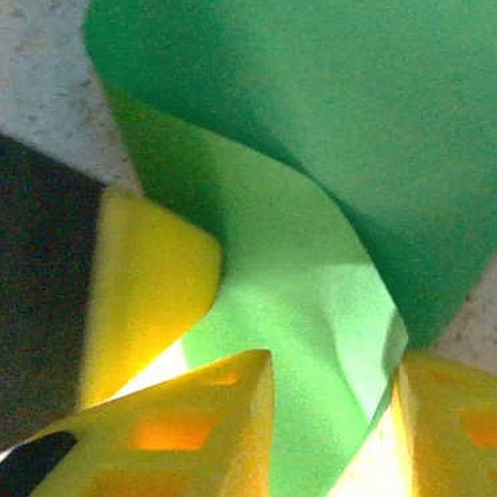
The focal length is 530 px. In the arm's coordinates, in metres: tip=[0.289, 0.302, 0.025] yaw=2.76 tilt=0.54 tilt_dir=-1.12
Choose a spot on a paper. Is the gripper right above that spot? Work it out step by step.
Paper: at (430, 27)
Going straight down, the gripper lands at: (353, 352)
Offset right in the image ≈ 0.014 m
Offset up in the image ≈ 0.061 m
Image right, in the arm's axes = (cos(yaw), sin(yaw)) = (cos(2.76), sin(2.76)) = (-0.928, 0.372)
Image up, in the arm's axes = (-sin(yaw), cos(yaw)) = (-0.372, -0.928)
Move = offset right × image right + offset up × image up = 0.014 × (-0.928, 0.372) + 0.061 × (-0.372, -0.928) = (-0.036, -0.051) m
Target = tip + move = (0.289, 0.302) + (-0.036, -0.051) = (0.253, 0.251) m
Distance to move = √((-0.036)² + (-0.051)²) = 0.062 m
Lined up (within 0.02 m)? 0.062 ≥ 0.02, so no
